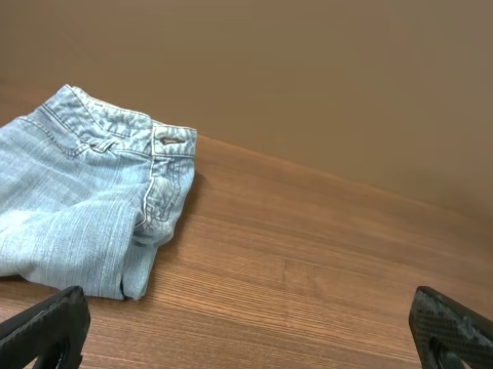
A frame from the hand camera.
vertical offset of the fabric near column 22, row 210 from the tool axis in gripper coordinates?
The up/down offset of the fabric near column 22, row 210 from the tool axis, in gripper coordinates, is 8.0 cm down.
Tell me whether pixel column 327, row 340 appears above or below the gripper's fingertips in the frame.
In the frame, pixel column 327, row 340 is below the gripper's fingertips.
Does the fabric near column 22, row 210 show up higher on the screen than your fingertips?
Yes.
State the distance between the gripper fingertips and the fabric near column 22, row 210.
From the fingertips, the distance to the fabric near column 22, row 210 comes to 29.1 cm.
